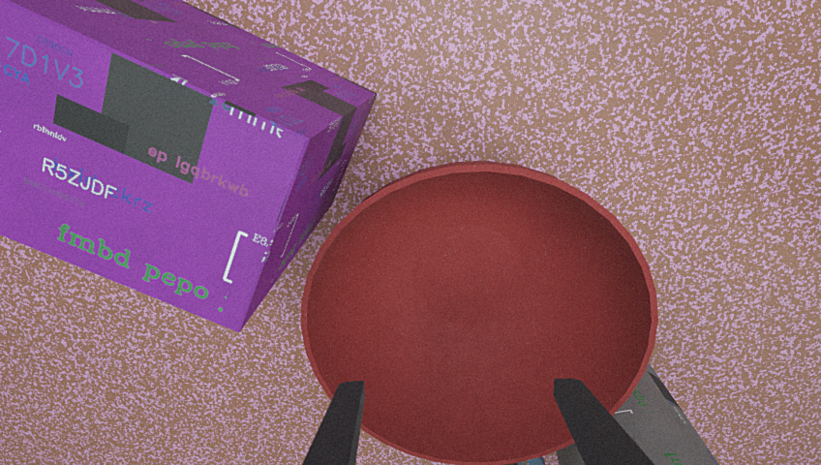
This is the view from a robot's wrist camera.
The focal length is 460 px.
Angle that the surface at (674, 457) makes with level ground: 89°
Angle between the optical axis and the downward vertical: 22°
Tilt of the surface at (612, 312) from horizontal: 62°
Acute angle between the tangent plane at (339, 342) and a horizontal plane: 70°
